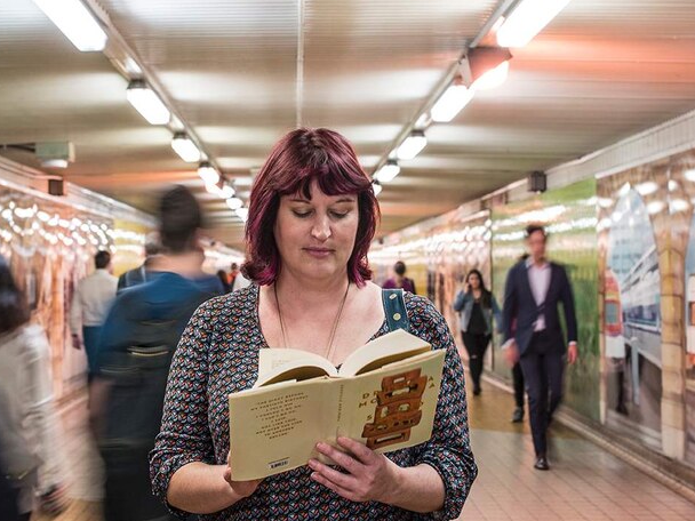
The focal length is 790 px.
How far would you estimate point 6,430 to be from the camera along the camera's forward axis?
265 centimetres

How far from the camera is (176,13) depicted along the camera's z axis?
180 inches

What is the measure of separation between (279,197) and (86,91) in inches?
200

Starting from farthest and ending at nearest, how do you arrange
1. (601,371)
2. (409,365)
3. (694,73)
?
(601,371) > (694,73) > (409,365)

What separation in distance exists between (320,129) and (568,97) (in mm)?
5345

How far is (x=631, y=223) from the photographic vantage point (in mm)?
8358

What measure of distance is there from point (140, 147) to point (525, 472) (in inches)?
219

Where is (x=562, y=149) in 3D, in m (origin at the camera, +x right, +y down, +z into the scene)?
(2.54, -1.32, 9.48)

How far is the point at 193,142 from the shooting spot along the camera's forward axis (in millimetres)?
8866

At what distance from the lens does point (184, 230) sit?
10.3ft

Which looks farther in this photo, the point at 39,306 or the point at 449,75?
the point at 39,306

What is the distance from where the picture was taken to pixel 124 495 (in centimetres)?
274

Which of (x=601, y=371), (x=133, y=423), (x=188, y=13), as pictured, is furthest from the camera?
(x=601, y=371)

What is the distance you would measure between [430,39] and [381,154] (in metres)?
5.17

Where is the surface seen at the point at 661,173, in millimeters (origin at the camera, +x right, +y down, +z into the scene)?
(2971, -831, 7666)

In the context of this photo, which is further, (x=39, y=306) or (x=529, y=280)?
(x=39, y=306)

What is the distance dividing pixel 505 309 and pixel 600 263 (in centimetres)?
210

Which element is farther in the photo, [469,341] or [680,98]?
[469,341]

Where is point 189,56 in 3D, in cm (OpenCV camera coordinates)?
(-113, -145, 553)

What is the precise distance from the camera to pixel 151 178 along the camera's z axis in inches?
468

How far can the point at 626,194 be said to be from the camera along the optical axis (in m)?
8.49

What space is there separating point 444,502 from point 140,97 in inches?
197

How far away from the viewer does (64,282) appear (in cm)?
1207
